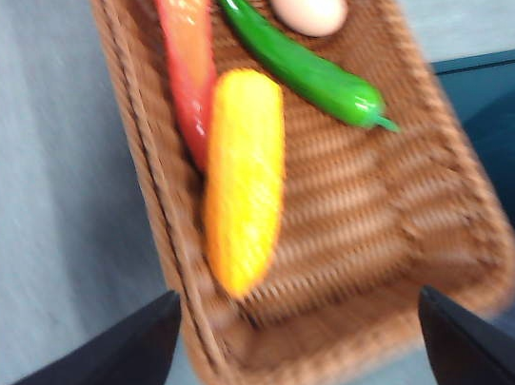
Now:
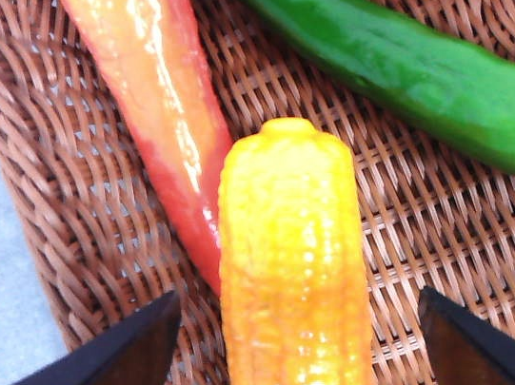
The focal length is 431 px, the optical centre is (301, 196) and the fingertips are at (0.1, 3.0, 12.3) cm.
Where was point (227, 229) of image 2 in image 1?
[222, 108]
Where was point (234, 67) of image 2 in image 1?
[220, 56]
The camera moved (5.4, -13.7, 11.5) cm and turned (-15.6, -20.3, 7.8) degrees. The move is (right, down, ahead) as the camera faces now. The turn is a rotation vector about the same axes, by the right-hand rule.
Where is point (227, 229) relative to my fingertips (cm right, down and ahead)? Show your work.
Match in image 1: (222, 108)
Lens distortion: small
Corrected for the turn = (222, 108) rotated by (15.6, 20.3, -7.8) degrees = (356, -22)
Parallax in y = -22 - 229 = -251 px
Pixels from centre = -22 - 196 = -218 px
Depth = (focal length · move down - pixels from centre · move ahead) / parallax = (431 · (-13.7) - (-218) · 11.5) / (-251) = (-5904.7 - (-2507)) / (-251) = -3397.7 / (-251) = 13.5 cm
Right of the camera = (x - centre x) · depth / focal length = (227 - 301) · 13.5 / 431 = -2.3 cm
Down from the camera = (y - centre y) · depth / focal length = (229 - 196) · 13.5 / 431 = 1.0 cm
Offset = (right, down, depth) - fingertips = (-2.3, 1.0, 13.5) - (0.1, 3.0, 12.3) = (-2.4, -2.0, 1.2) cm
Would the fingertips close on that exact spot? no
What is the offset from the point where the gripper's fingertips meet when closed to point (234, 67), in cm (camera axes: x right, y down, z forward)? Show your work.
Match in image 1: (220, 56)
Lens distortion: small
Corrected for the turn = (220, 56) rotated by (15.6, 20.3, -7.8) degrees = (345, -84)
Parallax in y = -84 - 67 = -151 px
Pixels from centre = -84 - 196 = -280 px
Depth = (focal length · move down - pixels from centre · move ahead) / parallax = (431 · (-13.7) - (-280) · 11.5) / (-151) = (-5904.7 - (-3220)) / (-151) = -2684.7 / (-151) = 17.8 cm
Right of the camera = (x - centre x) · depth / focal length = (234 - 301) · 17.8 / 431 = -2.8 cm
Down from the camera = (y - centre y) · depth / focal length = (67 - 196) · 17.8 / 431 = -5.3 cm
Offset = (right, down, depth) - fingertips = (-2.8, -5.3, 17.8) - (0.1, 3.0, 12.3) = (-2.9, -8.3, 5.5) cm
Would the fingertips close on that exact spot? no
